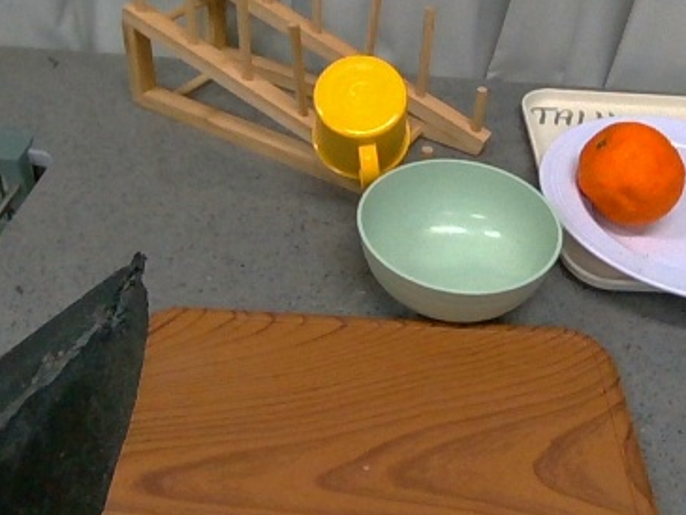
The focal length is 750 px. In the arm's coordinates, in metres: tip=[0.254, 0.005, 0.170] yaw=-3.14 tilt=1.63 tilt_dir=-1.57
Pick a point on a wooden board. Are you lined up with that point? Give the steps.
Wooden board: at (367, 467)
Where the gripper would land, going straight down: below the picture
Gap right in the picture ≈ -0.012 m
Gap up in the picture ≈ 0.199 m
Picture right, in the arm's axes = (cos(yaw), sin(yaw)) = (cos(-3.14), sin(-3.14)) = (-1.000, -0.002)
Picture up, in the arm's axes = (-sin(yaw), cos(yaw)) = (0.002, -1.000)
Move = gap right * picture right + gap up * picture up = -0.012 * (-1.000, -0.002) + 0.199 * (0.002, -1.000) = (0.012, -0.199) m
Target = tip + move = (0.254, 0.005) + (0.012, -0.199) = (0.266, -0.194) m
Length of the move = sqrt(0.012^2 + (-0.199)^2) = 0.199 m
Lined up (within 0.02 m)? 0.199 >= 0.02, so no
